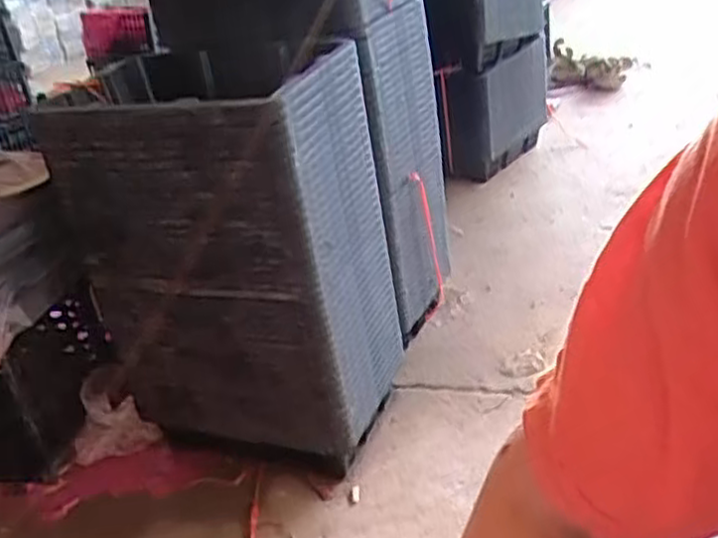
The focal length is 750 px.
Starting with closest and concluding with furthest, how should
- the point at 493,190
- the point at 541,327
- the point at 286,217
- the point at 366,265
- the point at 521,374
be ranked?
1. the point at 286,217
2. the point at 366,265
3. the point at 521,374
4. the point at 541,327
5. the point at 493,190

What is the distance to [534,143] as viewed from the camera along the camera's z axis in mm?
2264

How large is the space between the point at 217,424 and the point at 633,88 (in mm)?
2125

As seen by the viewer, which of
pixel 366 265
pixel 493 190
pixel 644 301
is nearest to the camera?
pixel 644 301

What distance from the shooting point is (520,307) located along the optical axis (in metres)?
1.574

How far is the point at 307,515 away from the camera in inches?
43.36

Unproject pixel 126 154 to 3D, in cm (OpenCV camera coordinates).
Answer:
(-30.3, -14.9, 96.9)

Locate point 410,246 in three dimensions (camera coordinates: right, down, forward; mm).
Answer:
(90, -39, 1311)

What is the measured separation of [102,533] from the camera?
1.131 metres

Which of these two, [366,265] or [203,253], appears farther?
[366,265]

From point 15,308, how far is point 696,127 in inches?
90.76

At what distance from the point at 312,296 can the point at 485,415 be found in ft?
1.494

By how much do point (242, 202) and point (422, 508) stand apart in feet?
1.755

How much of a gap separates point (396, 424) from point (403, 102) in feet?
1.824

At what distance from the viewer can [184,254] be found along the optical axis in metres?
1.024

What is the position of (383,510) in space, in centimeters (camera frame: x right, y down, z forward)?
(3.6, 35.6, 110.6)

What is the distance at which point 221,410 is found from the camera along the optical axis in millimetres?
1147

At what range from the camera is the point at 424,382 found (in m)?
1.360

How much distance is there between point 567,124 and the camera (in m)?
2.360

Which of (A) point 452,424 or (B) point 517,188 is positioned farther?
(B) point 517,188

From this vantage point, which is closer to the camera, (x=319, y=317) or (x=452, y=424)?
(x=319, y=317)

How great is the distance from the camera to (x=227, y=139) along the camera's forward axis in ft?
2.951

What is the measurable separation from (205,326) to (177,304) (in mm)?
51
